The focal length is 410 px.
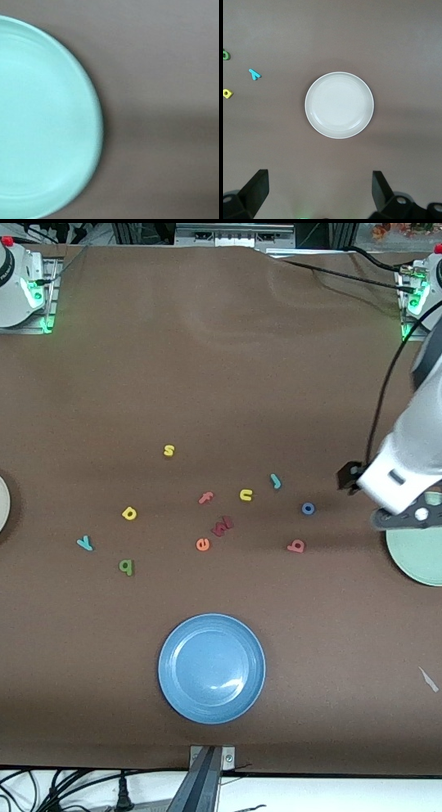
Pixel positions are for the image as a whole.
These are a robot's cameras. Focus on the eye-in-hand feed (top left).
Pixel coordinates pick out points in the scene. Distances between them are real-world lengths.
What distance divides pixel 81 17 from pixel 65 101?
8.0cm

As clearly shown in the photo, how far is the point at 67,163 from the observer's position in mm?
409

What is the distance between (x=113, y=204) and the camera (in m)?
0.418

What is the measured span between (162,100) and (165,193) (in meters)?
0.095

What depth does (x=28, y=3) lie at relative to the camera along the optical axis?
1.327ft

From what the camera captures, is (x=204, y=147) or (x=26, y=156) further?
(x=26, y=156)

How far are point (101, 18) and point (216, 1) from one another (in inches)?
4.23

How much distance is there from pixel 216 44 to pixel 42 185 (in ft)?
0.718

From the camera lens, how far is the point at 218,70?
376 millimetres

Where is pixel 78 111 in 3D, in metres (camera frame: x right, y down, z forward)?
(-0.027, 0.002, 0.395)

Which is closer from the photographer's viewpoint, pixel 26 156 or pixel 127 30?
pixel 127 30

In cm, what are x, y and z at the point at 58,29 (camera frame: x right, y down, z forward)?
(-4.5, -7.4, 40.2)

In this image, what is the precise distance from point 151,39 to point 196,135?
10.1cm

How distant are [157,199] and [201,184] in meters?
0.048

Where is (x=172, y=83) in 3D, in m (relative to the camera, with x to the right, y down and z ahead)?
(0.061, -0.025, 0.387)

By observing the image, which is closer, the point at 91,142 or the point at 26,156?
the point at 91,142

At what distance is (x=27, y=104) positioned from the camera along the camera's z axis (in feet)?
1.354

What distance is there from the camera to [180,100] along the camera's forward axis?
388 mm

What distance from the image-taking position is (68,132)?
1.332 ft

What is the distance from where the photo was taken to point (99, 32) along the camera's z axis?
0.394 metres

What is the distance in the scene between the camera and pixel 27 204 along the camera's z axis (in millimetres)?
418
